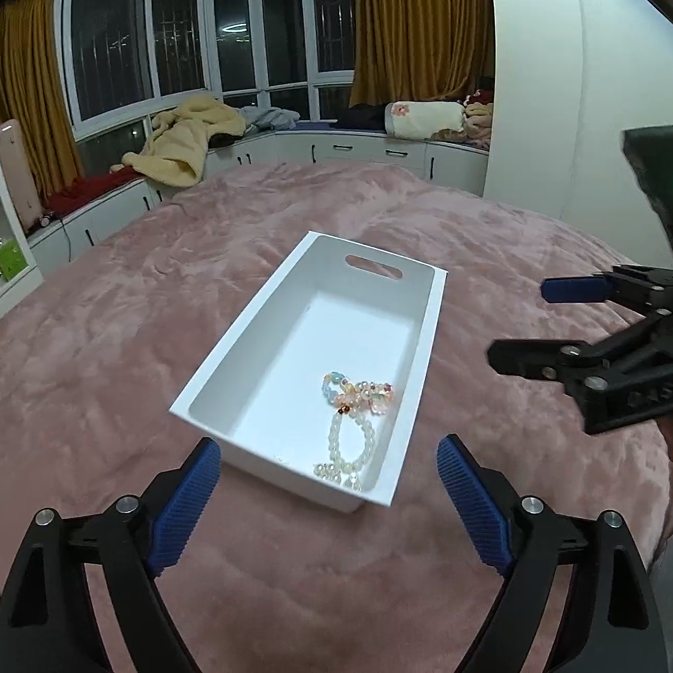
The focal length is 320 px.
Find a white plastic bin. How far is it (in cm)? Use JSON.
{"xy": [324, 313], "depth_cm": 45.0}
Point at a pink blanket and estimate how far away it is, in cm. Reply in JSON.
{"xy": [281, 582], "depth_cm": 23.5}
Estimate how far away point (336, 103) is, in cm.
199.1
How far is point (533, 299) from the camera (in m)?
0.479
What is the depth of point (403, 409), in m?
0.249
